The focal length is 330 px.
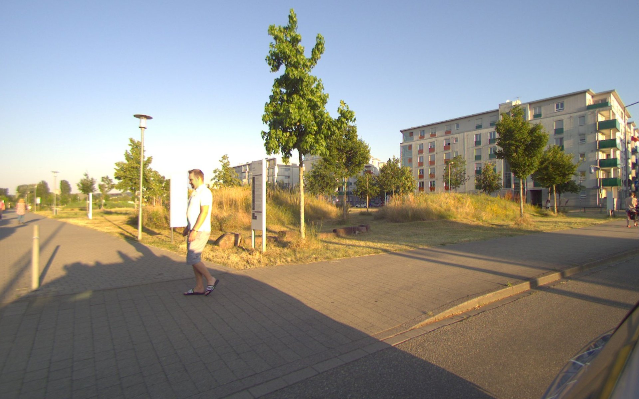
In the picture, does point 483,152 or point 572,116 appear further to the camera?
point 483,152

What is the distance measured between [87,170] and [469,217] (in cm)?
5062

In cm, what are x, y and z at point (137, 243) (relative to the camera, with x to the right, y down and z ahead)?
(-522, 136, 971)

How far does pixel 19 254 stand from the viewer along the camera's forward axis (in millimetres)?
7539

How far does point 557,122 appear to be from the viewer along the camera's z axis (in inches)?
2170

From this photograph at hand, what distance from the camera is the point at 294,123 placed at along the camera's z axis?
28.0ft

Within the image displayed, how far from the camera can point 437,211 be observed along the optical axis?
1711 cm

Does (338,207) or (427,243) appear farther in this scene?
(338,207)

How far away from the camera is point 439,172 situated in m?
72.1

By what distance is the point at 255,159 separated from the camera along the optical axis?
7887mm

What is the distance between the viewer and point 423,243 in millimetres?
9357

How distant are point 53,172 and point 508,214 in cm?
3800

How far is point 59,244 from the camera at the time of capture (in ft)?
30.9

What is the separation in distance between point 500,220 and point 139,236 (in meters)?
18.0

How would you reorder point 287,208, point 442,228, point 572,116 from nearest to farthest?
point 442,228, point 287,208, point 572,116

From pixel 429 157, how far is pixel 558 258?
7143cm

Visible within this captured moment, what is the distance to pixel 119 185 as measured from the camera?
89.5 feet

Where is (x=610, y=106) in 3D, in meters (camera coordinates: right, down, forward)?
(44.54, -12.90, 49.82)

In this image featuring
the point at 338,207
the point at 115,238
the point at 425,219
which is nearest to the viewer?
the point at 115,238

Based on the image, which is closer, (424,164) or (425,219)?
(425,219)

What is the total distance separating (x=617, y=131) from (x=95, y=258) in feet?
230

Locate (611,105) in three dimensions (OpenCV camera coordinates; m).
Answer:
(44.60, -13.08, 49.80)

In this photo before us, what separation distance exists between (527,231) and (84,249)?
48.2ft
